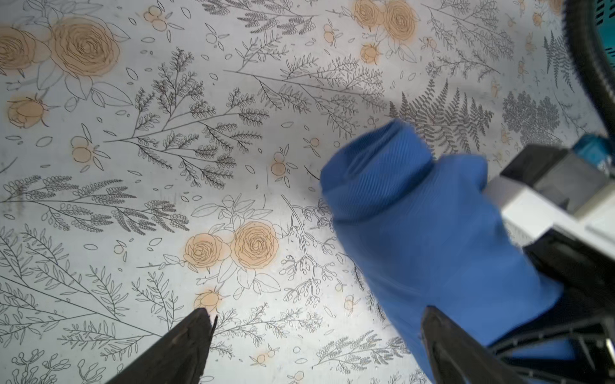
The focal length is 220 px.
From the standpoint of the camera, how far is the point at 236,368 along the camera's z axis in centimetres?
18.3

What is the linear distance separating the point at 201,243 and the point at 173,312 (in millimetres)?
54

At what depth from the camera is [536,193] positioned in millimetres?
114

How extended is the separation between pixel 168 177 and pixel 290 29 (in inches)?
6.35

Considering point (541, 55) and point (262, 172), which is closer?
point (262, 172)

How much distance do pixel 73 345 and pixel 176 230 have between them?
0.318ft

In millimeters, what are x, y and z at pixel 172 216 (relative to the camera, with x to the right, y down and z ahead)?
(-108, 17, 169)

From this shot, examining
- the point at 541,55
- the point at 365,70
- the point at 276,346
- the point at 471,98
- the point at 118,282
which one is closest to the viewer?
the point at 118,282

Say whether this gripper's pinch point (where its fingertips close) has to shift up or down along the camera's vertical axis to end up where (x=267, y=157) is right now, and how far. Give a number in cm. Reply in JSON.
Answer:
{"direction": "up", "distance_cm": 8.0}

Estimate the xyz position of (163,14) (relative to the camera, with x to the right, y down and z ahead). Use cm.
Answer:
(-11.5, -13.1, 16.9)

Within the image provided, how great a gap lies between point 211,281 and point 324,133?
0.16m

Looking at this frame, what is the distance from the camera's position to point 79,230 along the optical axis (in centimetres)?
15.3

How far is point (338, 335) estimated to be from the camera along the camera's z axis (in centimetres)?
20.8

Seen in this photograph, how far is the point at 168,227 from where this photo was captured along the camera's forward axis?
0.17 meters

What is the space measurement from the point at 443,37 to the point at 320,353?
0.34 m

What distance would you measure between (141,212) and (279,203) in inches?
4.13

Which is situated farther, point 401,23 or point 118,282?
point 401,23

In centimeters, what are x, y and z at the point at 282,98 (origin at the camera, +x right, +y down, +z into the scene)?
(-2.5, -8.0, 19.5)

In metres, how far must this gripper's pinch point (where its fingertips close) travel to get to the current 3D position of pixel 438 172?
0.09

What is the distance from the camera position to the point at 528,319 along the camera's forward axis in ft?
0.47

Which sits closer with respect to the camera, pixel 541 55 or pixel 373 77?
pixel 373 77

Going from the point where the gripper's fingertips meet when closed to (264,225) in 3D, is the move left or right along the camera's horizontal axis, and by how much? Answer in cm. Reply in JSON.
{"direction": "left", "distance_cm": 4.1}

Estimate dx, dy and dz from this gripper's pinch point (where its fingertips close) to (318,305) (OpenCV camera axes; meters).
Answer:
(0.007, 0.049, 0.108)

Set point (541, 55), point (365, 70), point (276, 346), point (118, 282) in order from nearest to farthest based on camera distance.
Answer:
1. point (118, 282)
2. point (276, 346)
3. point (365, 70)
4. point (541, 55)

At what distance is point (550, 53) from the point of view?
300 mm

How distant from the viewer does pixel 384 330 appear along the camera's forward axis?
222 millimetres

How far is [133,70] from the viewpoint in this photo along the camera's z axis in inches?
6.41
